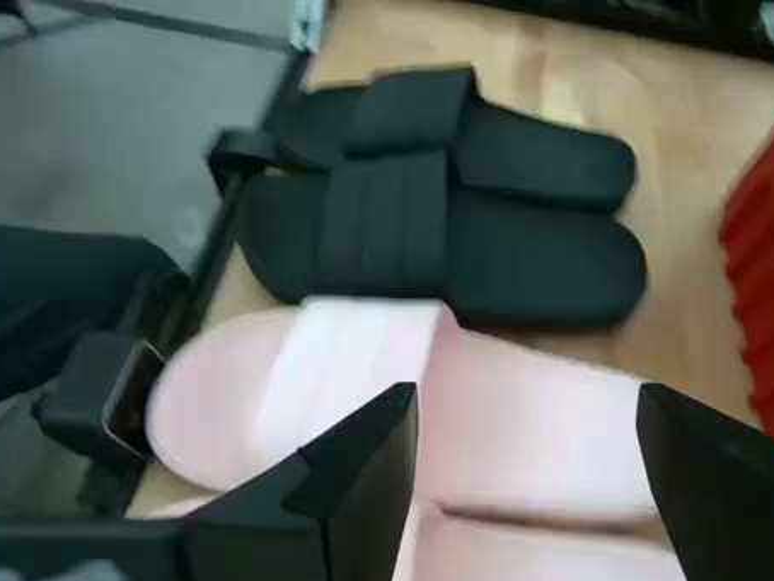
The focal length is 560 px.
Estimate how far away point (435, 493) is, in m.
0.246
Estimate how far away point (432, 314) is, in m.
0.264
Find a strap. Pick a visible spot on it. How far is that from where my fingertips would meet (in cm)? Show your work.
Where the fingertips would meet: at (526, 407), depth ≈ 10.9 cm
Strap: at (386, 207), depth ≈ 29.2 cm
Ahead = object depth - fingertip depth = 29.2 - 10.9 = 18.3 cm
Right of the fingertips ≈ -5.6 cm
Down from the fingertips ≈ -7.4 cm
Distance = √(ahead² + right² + down²) = √(18.3² + (-5.6)² + (-7.4)²) = 20.5 cm
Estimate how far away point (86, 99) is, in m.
1.514
